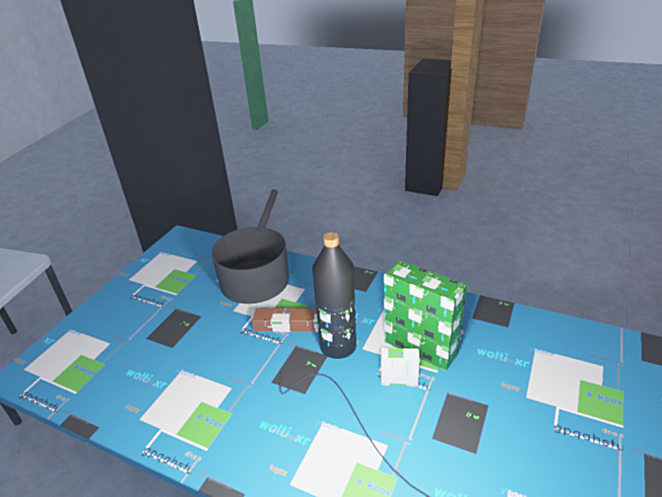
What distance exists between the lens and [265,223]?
1.467m

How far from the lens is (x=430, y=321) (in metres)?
1.093

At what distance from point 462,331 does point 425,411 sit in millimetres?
251

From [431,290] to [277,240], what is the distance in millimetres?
535

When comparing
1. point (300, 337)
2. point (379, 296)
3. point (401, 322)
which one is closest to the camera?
point (401, 322)

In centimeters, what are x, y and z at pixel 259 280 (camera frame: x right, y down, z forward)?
(-18.3, 8.2, 131.7)

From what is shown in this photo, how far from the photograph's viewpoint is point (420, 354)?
1.165 m

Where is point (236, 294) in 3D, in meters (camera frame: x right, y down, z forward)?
(-0.247, 0.120, 1.344)

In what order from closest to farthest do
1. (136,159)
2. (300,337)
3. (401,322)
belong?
(401,322), (300,337), (136,159)

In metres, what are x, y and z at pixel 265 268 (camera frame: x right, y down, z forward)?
(-0.167, 0.052, 1.305)

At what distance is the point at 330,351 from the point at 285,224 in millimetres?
1698

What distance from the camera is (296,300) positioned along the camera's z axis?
136.1 cm

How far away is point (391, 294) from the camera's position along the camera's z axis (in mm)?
1121

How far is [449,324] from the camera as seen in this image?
41.82 inches

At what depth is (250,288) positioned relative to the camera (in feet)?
4.349

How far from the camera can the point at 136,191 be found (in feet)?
7.719

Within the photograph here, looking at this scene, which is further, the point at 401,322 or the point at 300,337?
the point at 300,337

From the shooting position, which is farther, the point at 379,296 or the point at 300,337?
the point at 379,296

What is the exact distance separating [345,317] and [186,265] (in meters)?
0.612

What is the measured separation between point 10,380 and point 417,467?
3.090 ft

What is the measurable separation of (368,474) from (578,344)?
1.898ft

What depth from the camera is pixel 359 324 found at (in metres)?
1.273
